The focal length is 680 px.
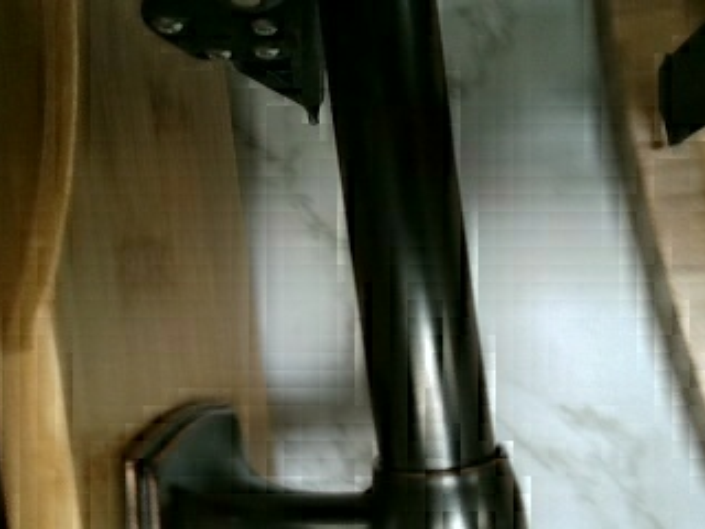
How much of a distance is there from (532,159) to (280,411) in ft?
0.359

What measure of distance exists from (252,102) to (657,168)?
121 mm

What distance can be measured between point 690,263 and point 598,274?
26 millimetres

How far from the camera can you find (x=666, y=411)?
0.197m

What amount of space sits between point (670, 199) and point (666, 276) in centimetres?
2.1

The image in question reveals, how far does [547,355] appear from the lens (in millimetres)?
202

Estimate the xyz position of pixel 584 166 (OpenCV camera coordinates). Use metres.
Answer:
(0.068, -0.029, 0.199)

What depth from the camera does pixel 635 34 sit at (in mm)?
182

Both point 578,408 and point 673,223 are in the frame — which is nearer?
point 673,223

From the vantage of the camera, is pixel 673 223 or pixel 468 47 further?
pixel 468 47

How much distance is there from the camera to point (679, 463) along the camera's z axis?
196 millimetres

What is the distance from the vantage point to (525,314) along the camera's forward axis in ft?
0.666

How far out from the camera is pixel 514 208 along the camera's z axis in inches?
7.99

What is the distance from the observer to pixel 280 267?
0.705 ft

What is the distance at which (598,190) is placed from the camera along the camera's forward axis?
0.199 m

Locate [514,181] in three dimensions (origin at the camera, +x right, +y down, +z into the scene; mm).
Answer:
(48, -25, 203)

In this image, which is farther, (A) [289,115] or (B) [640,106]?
(A) [289,115]

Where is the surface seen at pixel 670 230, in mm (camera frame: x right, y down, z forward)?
(84, -9, 181)

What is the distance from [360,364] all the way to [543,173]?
3.16 inches

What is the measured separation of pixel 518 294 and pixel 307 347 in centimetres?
6.7

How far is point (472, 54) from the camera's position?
205mm
